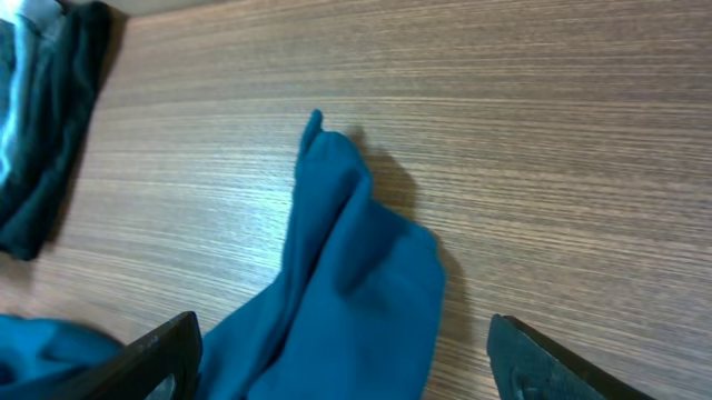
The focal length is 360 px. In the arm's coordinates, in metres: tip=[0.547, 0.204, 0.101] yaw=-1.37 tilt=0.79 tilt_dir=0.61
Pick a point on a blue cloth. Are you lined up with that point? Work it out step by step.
Blue cloth: at (329, 338)
Going straight down, the gripper lands at: (424, 318)
Error right in the picture ≈ -0.042 m
Error up in the picture ≈ -0.010 m
Picture right, in the arm's axes = (cos(yaw), sin(yaw)) = (cos(-1.37), sin(-1.37)) = (0.199, -0.980)
Picture up, in the arm's axes = (-sin(yaw), cos(yaw)) = (0.980, 0.199)
Move = error right × picture right + error up × picture up = -0.042 × (0.199, -0.980) + (-0.010) × (0.980, 0.199) = (-0.018, 0.039) m
New position = tip + move = (0.547, 0.204) + (-0.018, 0.039) = (0.529, 0.243) m
Length of the move = √((-0.018)² + 0.039²) = 0.043 m
Lined up (within 0.02 m)? 0.043 ≥ 0.02, so no
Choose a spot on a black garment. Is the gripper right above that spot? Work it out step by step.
Black garment: at (65, 92)
Going straight down, the gripper lands at: (424, 318)
Error right in the picture ≈ -0.344 m
Error up in the picture ≈ 0.206 m
Picture right, in the arm's axes = (cos(yaw), sin(yaw)) = (cos(-1.37), sin(-1.37)) = (0.199, -0.980)
Picture up, in the arm's axes = (-sin(yaw), cos(yaw)) = (0.980, 0.199)
Move = error right × picture right + error up × picture up = -0.344 × (0.199, -0.980) + 0.206 × (0.980, 0.199) = (0.133, 0.378) m
New position = tip + move = (0.547, 0.204) + (0.133, 0.378) = (0.680, 0.582) m
Length of the move = √(0.133² + 0.378²) = 0.401 m
Lined up (within 0.02 m)? 0.401 ≥ 0.02, so no
